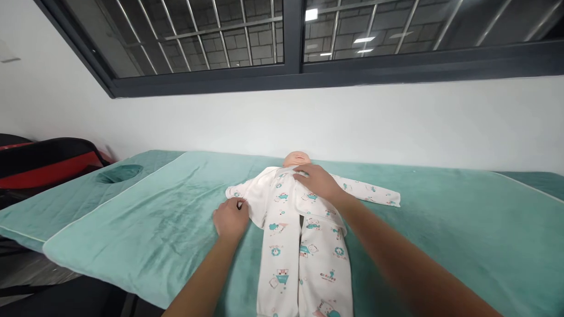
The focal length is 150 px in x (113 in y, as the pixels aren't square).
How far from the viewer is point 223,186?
49.6 centimetres

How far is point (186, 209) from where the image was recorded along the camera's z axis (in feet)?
1.355

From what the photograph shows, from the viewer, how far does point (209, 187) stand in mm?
494

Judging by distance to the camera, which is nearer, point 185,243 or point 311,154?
point 185,243

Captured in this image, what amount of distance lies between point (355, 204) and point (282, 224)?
0.154 meters

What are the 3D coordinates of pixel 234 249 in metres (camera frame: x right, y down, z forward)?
(-0.102, 0.255, 0.303)

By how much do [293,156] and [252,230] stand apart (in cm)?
30.8

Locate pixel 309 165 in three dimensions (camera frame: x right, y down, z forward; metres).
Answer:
(0.074, 0.026, 0.399)

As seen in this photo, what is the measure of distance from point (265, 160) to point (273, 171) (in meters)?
0.200

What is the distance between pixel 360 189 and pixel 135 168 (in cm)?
97.8

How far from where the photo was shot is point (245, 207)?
15.66 inches

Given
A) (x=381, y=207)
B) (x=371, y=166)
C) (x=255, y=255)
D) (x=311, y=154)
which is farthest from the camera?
(x=311, y=154)

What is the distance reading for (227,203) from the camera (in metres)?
0.371

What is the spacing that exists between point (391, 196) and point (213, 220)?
1.598 ft

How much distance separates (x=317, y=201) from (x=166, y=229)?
0.391 m

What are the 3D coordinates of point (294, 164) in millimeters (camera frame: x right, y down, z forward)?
(42, 25, 493)

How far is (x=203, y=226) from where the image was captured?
362mm

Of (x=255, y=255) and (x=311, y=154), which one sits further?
(x=311, y=154)

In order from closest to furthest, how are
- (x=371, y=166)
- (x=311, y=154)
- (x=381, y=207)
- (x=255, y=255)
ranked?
1. (x=255, y=255)
2. (x=381, y=207)
3. (x=371, y=166)
4. (x=311, y=154)

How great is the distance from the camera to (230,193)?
0.443m

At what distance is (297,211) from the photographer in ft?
1.039

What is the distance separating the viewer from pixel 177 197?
461 millimetres
